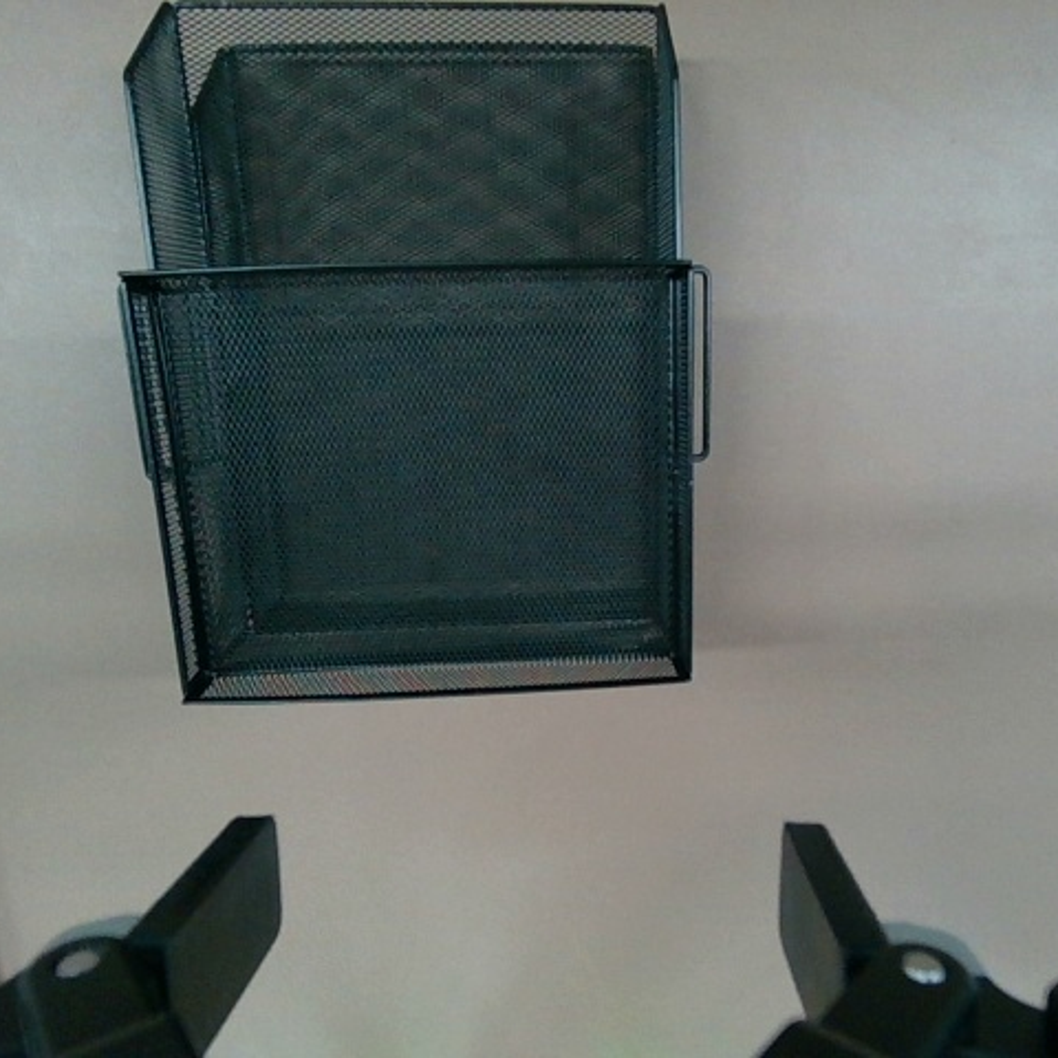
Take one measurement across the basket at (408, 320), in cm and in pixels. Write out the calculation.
True size: about 25.3 cm
Opposite edges: (131, 351), (695, 351)
Apparent size = 695 - 131 = 564 px
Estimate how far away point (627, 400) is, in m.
0.49
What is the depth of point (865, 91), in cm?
51.0
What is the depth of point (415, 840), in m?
0.60
